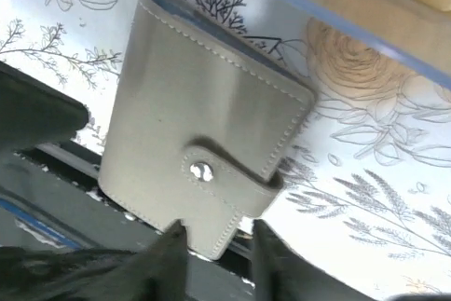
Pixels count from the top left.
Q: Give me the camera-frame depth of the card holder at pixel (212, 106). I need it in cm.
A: In this image, the depth of the card holder at pixel (212, 106) is roughly 15.8 centimeters.
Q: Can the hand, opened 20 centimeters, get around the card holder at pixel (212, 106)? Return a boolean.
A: True
